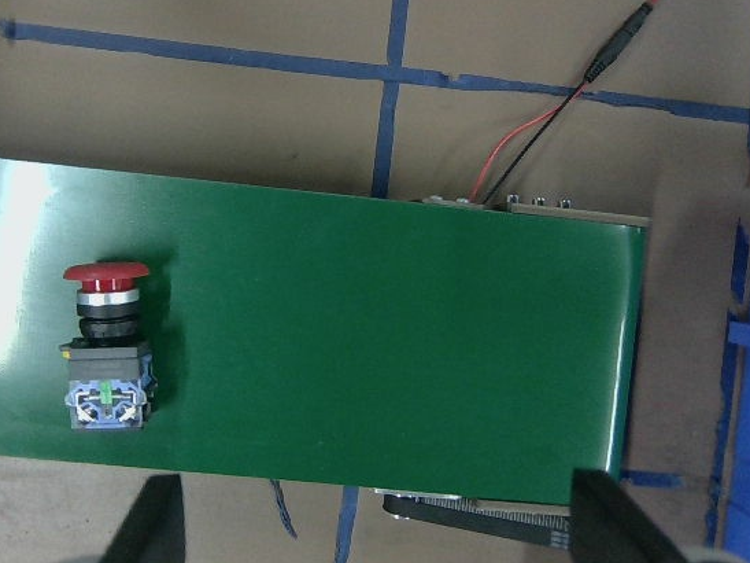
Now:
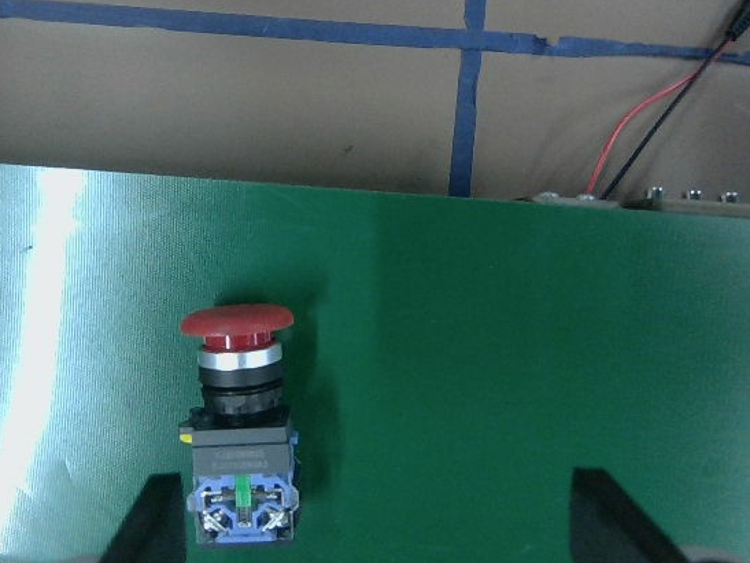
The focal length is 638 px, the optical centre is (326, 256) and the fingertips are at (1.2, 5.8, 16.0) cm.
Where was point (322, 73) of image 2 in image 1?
[275, 95]
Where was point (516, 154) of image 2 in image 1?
[423, 164]
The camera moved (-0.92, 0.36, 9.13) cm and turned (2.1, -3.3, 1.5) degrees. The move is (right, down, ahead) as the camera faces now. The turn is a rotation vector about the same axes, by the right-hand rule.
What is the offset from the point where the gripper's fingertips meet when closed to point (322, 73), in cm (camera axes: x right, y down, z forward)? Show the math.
In image 1: (275, 95)
Lens distortion: small
Without the rotation = (275, 95) rotated by (-2.1, 3.3, -1.5) degrees = (308, 121)
Shift in y = 121 - 73 = 48 px
Pixels from centre = 121 - 256 = -135 px
Depth = (focal length × move down - pixels from centre × move ahead) / shift = (638 × 0.36 - (-135) × 9.13) / 48 = (229.68 - (-1232.55)) / 48 = 1462.23 / 48 = 30.5 cm
Right of the camera = (x - centre x) × depth / focal length = (322 - 326) × 30.5 / 638 = -0.2 cm
Down from the camera = (y - centre y) × depth / focal length = (73 - 256) × 30.5 / 638 = -8.7 cm
Offset = (right, down, depth) - fingertips = (-0.2, -8.7, 30.5) - (1.2, 5.8, 16.0) = (-1.4, -14.5, 14.5) cm
Between the fingers? no
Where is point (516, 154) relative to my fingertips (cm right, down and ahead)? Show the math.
In image 1: (423, 164)
Lens distortion: small
Without the rotation = (423, 164) rotated by (-2.1, 3.3, -1.5) degrees = (458, 184)
Shift in x = 458 - 516 = -58 px
Pixels from centre = 458 - 326 = 132 px
Depth = (focal length × move right - pixels from centre × move ahead) / shift = (638 × (-0.92) - 132 × 9.13) / (-58) = (-586.96 - 1205.16) / (-58) = -1792.12 / (-58) = 30.9 cm
Right of the camera = (x - centre x) × depth / focal length = (516 - 326) × 30.9 / 638 = 9.2 cm
Down from the camera = (y - centre y) × depth / focal length = (154 - 256) × 30.9 / 638 = -4.9 cm
Offset = (right, down, depth) - fingertips = (9.2, -4.9, 30.9) - (1.2, 5.8, 16.0) = (8.0, -10.7, 14.9) cm
Between the fingers? no
